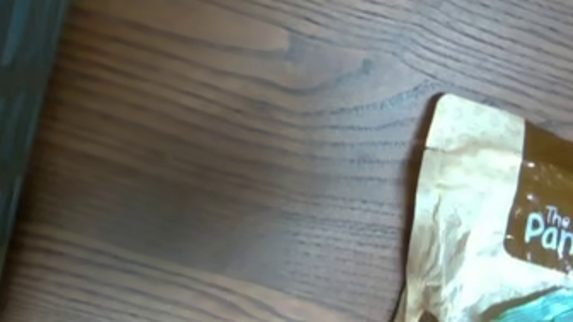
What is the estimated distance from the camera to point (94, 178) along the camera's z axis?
26.2 centimetres

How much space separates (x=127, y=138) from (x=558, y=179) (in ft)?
0.66

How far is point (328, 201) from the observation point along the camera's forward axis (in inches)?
10.62

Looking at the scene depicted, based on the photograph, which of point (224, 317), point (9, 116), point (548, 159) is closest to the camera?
point (9, 116)

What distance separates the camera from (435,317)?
262 millimetres

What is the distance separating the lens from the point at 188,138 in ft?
0.86

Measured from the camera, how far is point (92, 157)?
0.852 ft

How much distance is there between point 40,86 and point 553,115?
23.8 cm

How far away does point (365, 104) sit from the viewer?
26.3 cm

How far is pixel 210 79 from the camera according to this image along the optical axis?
257 millimetres

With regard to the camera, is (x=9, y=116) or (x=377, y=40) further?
(x=377, y=40)

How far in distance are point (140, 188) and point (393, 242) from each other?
126 millimetres

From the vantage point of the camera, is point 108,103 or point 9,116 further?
point 108,103

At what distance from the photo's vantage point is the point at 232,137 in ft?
0.86

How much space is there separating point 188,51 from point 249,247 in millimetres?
98

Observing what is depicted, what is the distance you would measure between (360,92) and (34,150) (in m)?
0.15

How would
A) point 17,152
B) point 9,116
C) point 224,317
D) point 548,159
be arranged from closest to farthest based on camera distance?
point 9,116, point 17,152, point 548,159, point 224,317

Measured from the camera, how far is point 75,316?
0.899 feet

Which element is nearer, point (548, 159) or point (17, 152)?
point (17, 152)

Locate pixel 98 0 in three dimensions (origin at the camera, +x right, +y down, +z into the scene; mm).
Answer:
(-84, -72, 248)

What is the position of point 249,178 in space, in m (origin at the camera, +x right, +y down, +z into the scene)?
(-0.018, 0.008, 0.266)

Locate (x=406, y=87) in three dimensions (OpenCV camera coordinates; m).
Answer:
(0.057, -0.034, 0.262)

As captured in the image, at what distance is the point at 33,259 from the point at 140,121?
8.7 centimetres
